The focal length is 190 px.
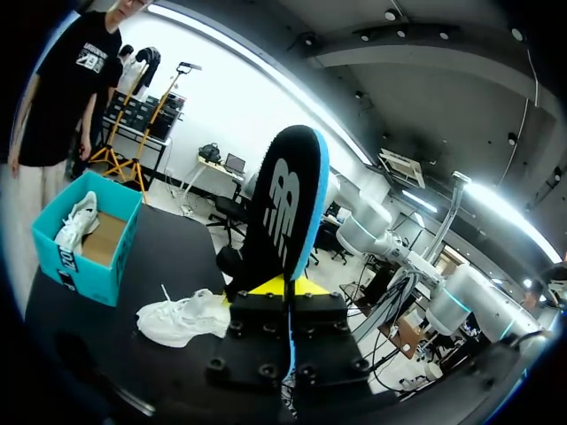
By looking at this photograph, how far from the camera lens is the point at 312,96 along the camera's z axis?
302.9 cm

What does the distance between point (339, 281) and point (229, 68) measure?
4.543m

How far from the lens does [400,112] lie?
3.056m

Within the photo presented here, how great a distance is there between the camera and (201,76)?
2342mm

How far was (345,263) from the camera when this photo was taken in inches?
182.85

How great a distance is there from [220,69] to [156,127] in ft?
4.901

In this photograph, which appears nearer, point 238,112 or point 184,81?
point 184,81

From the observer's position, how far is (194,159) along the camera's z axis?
298.2 centimetres

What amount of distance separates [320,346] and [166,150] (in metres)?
3.506

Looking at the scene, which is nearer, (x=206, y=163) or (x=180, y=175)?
(x=206, y=163)

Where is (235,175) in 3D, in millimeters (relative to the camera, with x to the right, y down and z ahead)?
(-805, -509, 2781)

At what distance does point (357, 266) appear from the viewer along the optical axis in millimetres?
4820

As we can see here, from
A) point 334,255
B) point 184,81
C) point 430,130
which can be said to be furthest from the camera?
point 334,255

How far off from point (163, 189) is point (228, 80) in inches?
86.43

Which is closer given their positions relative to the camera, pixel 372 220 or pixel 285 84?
pixel 372 220

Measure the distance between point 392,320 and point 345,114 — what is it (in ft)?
13.260

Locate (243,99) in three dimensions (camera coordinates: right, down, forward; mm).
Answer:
(-803, -1983, 2917)

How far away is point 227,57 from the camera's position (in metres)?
2.378

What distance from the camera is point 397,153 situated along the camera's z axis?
3631mm

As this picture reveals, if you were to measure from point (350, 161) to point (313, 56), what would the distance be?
306.0 cm

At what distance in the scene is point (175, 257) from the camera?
620 mm

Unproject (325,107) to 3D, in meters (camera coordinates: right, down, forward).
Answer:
(0.752, -1.994, 3.249)

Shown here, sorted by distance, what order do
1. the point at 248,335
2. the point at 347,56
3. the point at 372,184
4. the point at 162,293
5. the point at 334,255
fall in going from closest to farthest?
the point at 248,335 < the point at 162,293 < the point at 347,56 < the point at 334,255 < the point at 372,184
